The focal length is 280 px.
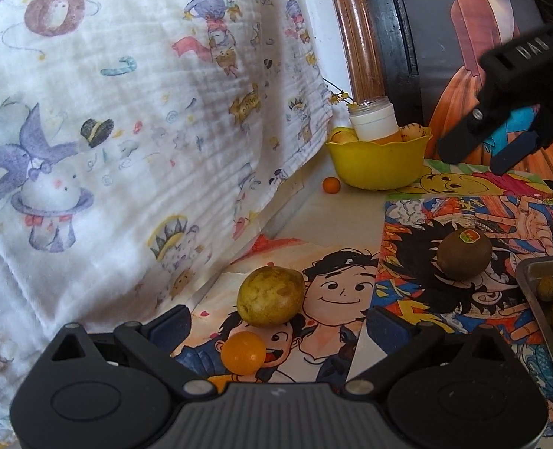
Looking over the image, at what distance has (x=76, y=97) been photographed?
0.095m

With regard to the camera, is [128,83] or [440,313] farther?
[440,313]

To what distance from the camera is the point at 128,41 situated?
0.114 m

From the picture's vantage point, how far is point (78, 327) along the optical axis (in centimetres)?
7.8

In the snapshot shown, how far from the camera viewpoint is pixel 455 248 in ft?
0.726

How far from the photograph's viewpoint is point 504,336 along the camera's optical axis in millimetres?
157

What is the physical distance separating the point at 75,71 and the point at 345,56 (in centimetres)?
59.9

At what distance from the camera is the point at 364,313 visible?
0.741 ft

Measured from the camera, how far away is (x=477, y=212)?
0.321 m

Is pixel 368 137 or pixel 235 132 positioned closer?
pixel 235 132

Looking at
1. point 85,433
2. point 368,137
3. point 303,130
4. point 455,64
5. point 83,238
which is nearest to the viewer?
point 85,433

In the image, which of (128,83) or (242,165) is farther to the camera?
(242,165)

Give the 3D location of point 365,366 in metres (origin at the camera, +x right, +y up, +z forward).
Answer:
(0.064, -0.101, 0.170)

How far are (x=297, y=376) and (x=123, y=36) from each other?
0.832 feet

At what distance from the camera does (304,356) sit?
199 mm

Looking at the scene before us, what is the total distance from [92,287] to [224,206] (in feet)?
0.412

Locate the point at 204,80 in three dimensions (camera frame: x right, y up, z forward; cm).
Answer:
(-5.0, 10.1, 16.9)

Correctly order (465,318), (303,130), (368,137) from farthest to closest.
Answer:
(368,137) > (303,130) > (465,318)

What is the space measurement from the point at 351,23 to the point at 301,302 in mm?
602

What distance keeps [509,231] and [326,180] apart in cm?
33.6

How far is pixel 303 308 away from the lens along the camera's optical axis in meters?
0.252

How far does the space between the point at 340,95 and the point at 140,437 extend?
0.538 m

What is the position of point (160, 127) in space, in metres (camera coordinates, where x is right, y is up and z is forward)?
(-0.067, 0.057, 0.143)
